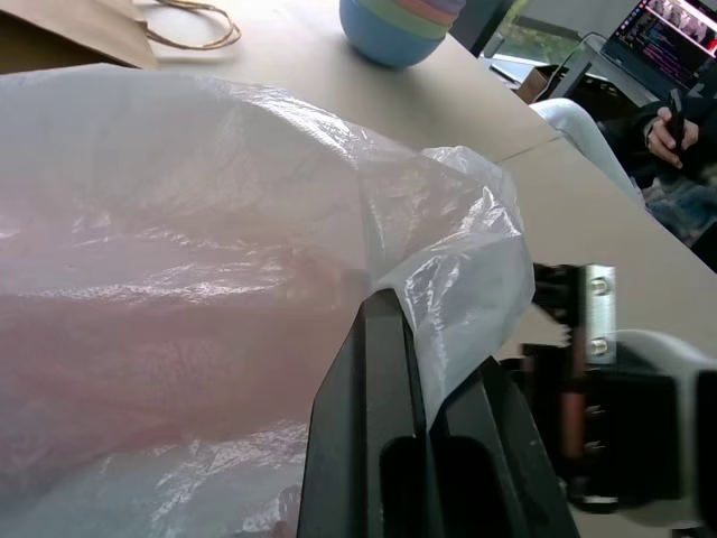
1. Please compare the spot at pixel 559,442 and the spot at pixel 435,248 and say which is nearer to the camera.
spot at pixel 435,248
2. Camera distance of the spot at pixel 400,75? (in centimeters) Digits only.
48.7
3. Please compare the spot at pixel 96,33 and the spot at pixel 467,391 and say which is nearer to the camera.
spot at pixel 467,391
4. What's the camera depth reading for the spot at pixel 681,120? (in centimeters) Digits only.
98.0
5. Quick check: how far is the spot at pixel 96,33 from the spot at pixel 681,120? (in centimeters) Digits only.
115.9
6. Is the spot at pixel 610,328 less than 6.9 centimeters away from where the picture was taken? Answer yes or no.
No.
